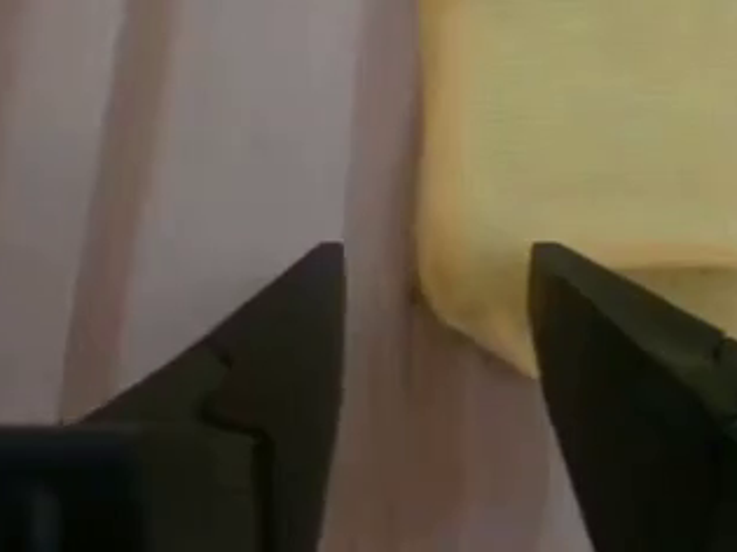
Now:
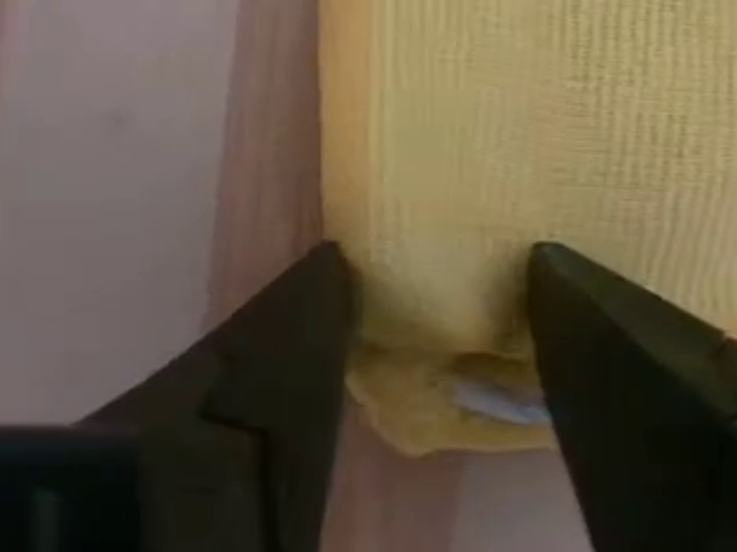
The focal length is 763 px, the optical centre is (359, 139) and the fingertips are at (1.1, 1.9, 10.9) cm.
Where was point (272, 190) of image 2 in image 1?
[391, 191]
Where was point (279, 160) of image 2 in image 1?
[399, 163]
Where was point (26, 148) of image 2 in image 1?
[188, 163]
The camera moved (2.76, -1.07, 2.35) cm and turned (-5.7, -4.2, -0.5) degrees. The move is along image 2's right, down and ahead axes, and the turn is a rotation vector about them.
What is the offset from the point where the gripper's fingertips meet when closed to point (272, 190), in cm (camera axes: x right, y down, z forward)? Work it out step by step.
Same point in image 1: (391, 191)
Lens distortion: small
Without the rotation = (391, 191) rotated by (5.7, 4.2, 0.5) degrees = (447, 116)
Shift in x = 447 - 272 = 175 px
Pixels from centre = 447 - 359 = 88 px
Depth = (focal length · move right - pixels from centre · move ahead) / shift = (763 · 2.76 - 88 · 2.35) / 175 = (2105.88 - 206.8) / 175 = 1899.08 / 175 = 10.9 cm
Right of the camera = (x - centre x) · depth / focal length = (272 - 359) · 10.9 / 763 = -1.2 cm
Down from the camera = (y - centre y) · depth / focal length = (190 - 139) · 10.9 / 763 = 0.7 cm
From the fingertips = (right, down, depth) - fingertips = (-1.2, 0.7, 10.9) - (1.1, 1.9, 10.9) = (-2.3, -1.2, 0.0) cm
Between the fingers? maybe
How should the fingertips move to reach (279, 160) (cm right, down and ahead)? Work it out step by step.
Same point in image 1: (399, 163)
Lens distortion: small
Without the rotation = (399, 163) rotated by (5.7, 4.2, 0.5) degrees = (456, 87)
Shift in x = 456 - 279 = 177 px
Pixels from centre = 456 - 359 = 97 px
Depth = (focal length · move right - pixels from centre · move ahead) / shift = (763 · 2.76 - 97 · 2.35) / 177 = (2105.88 - 227.95) / 177 = 1877.93 / 177 = 10.6 cm
Right of the camera = (x - centre x) · depth / focal length = (279 - 359) · 10.6 / 763 = -1.1 cm
Down from the camera = (y - centre y) · depth / focal length = (160 - 139) · 10.6 / 763 = 0.3 cm
From the fingertips = (right, down, depth) - fingertips = (-1.1, 0.3, 10.6) - (1.1, 1.9, 10.9) = (-2.2, -1.6, -0.3) cm
Between the fingers? maybe
